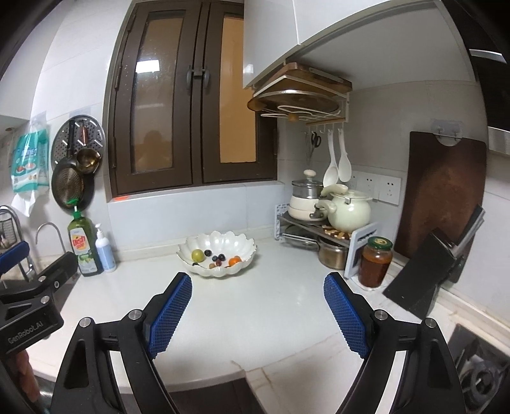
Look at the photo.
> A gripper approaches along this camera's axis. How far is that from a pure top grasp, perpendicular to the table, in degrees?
76°
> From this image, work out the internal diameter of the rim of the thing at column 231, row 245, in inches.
10.4 inches
